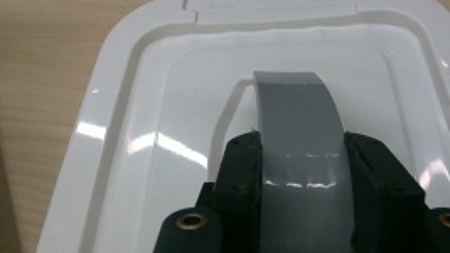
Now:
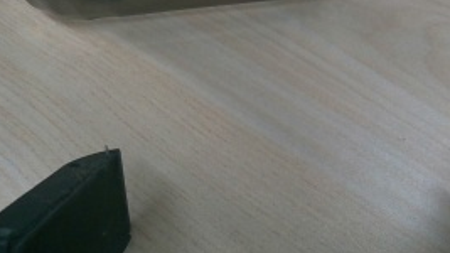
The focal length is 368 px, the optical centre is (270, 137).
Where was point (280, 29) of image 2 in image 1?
out of view
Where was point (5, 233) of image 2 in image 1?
on the gripper
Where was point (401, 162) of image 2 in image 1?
out of view
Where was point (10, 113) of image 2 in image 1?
out of view
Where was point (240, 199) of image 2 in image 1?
out of view
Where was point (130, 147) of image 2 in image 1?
out of view
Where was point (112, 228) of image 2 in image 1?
on the gripper
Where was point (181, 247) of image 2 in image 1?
out of view
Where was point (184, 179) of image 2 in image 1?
out of view
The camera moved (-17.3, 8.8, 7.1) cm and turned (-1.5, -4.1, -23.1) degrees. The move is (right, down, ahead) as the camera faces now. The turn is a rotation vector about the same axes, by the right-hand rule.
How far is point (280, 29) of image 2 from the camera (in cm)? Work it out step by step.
Same point in image 1: out of view, so can't triangulate
Estimated depth ≈ 12.7 cm
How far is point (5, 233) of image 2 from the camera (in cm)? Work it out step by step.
Same point in image 1: it moves with the camera, so can't triangulate
Estimated depth ≈ 5.0 cm
